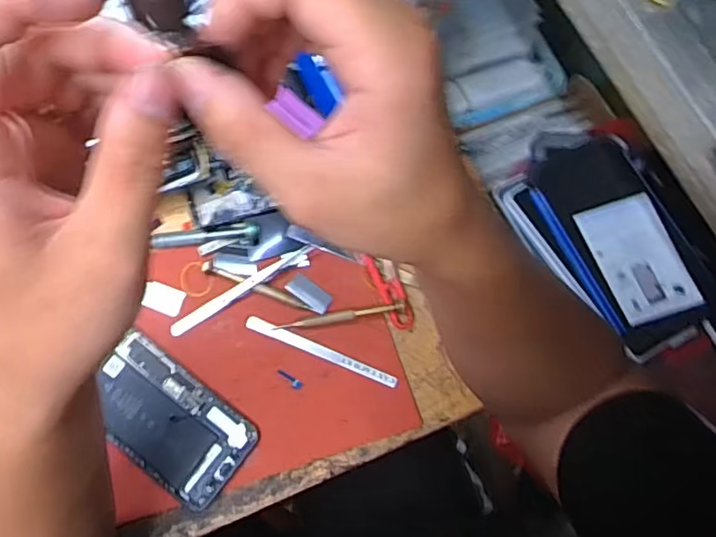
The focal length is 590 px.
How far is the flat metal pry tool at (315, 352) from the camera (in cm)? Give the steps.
Edge pixels: (246, 320), (398, 384)
Actual span across the line of sight ~ 13.5 cm
Span in the image = sqrt((398 - 246)**2 + (384 - 320)**2) = 165 px
Distance from the camera = focal length * actual span / span in the image = 590 * 13.5 / 165 = 48.3 cm
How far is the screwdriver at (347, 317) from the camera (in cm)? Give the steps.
Edge pixels: (273, 328), (405, 305)
Actual span across the line of sight ~ 11.1 cm
Span in the image = sqrt((405 - 273)**2 + (328 - 305)**2) = 134 px
Distance from the camera = focal length * actual span / span in the image = 590 * 11.1 / 134 = 48.9 cm
